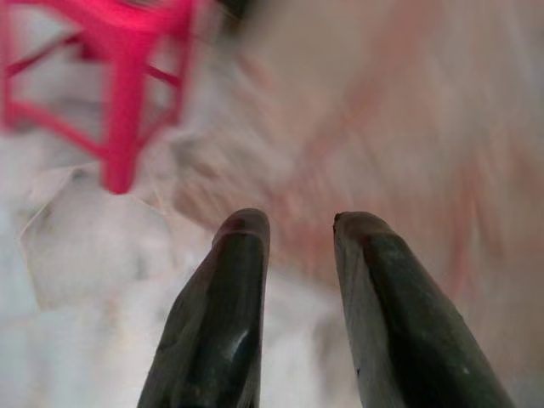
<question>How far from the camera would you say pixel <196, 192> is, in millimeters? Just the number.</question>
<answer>588</answer>
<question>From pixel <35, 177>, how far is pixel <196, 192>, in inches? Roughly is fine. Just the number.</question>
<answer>19</answer>
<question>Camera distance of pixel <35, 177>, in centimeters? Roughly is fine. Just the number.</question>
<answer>80</answer>
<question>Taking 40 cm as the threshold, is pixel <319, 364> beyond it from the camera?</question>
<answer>Yes.</answer>
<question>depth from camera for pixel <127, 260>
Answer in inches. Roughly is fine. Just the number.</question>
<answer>32</answer>
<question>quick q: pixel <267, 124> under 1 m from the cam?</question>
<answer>Yes.</answer>
